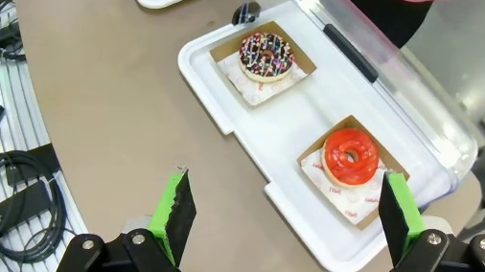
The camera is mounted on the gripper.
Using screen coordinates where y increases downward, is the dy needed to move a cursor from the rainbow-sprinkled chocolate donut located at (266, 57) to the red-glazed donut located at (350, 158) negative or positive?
positive
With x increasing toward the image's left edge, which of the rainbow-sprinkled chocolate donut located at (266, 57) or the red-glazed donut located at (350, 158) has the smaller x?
the red-glazed donut
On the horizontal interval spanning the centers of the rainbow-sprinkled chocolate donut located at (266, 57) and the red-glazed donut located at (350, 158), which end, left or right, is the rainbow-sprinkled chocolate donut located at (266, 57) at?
left
